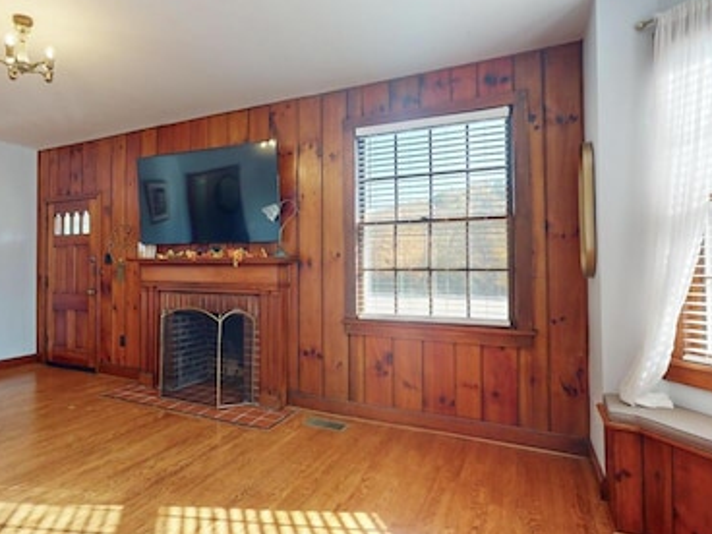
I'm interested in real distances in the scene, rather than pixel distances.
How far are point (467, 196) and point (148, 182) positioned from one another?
298 centimetres

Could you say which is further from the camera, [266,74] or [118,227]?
[118,227]

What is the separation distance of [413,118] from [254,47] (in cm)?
130

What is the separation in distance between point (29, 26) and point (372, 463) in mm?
3328

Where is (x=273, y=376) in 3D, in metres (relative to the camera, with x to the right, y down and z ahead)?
(-0.72, 0.91, 3.81)

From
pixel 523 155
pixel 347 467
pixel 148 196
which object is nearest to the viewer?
pixel 347 467

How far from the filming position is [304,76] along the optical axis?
11.4 ft

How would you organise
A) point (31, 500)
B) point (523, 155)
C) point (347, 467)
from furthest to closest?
point (523, 155)
point (347, 467)
point (31, 500)

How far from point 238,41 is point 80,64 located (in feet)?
4.01

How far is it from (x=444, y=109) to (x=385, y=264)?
1211 millimetres

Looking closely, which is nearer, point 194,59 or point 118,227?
point 194,59

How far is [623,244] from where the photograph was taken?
2682 mm

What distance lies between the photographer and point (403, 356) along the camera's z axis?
11.9ft

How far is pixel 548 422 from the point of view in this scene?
10.9ft

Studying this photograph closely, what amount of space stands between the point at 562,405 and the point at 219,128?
11.5ft

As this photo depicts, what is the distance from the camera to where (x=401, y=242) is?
3.66 metres

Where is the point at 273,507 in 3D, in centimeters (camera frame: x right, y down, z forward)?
(-43, 120, 230)

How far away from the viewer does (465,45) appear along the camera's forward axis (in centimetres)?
318

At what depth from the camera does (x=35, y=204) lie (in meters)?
5.11

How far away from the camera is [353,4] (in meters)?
2.57

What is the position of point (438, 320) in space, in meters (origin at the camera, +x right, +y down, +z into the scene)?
(0.55, 0.38, 3.57)

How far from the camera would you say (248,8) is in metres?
2.47

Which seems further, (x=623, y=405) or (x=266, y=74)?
(x=266, y=74)
